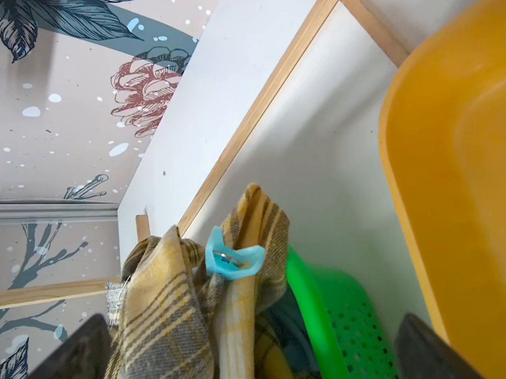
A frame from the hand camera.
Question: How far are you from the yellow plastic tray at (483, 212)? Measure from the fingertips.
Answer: 16.6 centimetres from the fingertips.

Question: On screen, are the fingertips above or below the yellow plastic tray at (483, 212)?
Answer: In the picture, the fingertips are below the yellow plastic tray at (483, 212).

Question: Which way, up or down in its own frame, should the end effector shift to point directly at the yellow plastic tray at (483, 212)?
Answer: You'd move down.

